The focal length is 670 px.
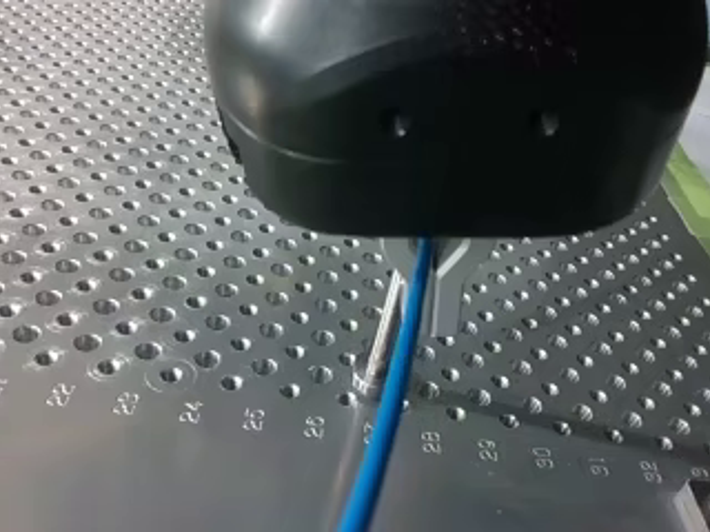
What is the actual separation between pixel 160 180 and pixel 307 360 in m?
0.135

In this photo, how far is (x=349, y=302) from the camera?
0.279 meters

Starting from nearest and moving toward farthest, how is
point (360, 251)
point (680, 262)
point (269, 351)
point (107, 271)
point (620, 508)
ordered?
point (620, 508)
point (269, 351)
point (107, 271)
point (360, 251)
point (680, 262)

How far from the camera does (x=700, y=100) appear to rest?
2.150ft

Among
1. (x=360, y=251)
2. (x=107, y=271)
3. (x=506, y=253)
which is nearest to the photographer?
(x=107, y=271)

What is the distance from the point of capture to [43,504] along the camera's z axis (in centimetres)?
18.3

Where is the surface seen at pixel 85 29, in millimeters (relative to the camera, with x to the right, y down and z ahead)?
(-181, -159, 468)

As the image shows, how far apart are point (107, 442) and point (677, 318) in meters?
0.257

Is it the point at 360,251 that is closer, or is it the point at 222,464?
the point at 222,464

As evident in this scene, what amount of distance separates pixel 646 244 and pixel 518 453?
19.4 cm

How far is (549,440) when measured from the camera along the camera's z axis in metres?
0.236

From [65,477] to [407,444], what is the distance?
103 millimetres

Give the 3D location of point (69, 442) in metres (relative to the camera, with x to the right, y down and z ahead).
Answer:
(-0.084, 0.052, 0.201)

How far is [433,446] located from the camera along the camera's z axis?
0.736ft

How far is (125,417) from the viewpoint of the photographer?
211mm

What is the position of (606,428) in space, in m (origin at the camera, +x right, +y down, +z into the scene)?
(0.094, 0.061, 0.246)

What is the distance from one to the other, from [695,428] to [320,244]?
0.173m

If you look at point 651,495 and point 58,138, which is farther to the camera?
point 58,138

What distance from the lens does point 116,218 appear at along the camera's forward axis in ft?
0.975

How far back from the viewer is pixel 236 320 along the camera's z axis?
257 millimetres

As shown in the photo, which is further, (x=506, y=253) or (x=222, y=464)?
(x=506, y=253)

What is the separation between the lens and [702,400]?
10.64 inches

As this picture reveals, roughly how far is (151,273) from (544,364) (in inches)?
6.36
